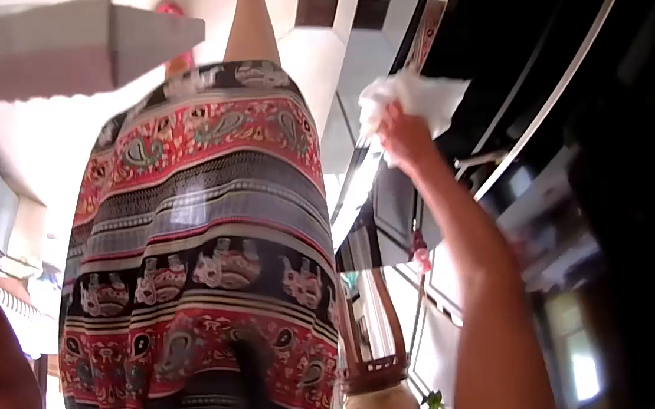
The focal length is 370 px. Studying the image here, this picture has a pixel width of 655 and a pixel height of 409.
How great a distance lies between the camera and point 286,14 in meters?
0.772

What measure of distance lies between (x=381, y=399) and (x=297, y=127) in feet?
3.594

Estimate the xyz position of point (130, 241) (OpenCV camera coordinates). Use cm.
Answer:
(-23.6, 5.2, 39.6)

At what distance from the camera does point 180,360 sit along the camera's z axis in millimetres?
334

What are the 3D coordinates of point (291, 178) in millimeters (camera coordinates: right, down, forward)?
(-42, -30, 426)

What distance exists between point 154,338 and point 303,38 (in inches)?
29.45

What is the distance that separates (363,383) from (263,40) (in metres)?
1.131

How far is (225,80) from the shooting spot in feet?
1.543

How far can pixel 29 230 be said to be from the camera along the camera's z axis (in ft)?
3.385

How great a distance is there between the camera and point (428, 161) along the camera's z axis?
564mm

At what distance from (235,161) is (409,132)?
303mm

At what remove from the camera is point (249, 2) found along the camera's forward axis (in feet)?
1.905

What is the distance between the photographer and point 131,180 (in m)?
0.415

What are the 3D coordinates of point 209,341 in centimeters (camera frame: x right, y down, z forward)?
(-12.0, 15.2, 36.1)

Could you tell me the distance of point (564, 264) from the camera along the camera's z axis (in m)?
2.457

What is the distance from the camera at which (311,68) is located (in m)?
0.874
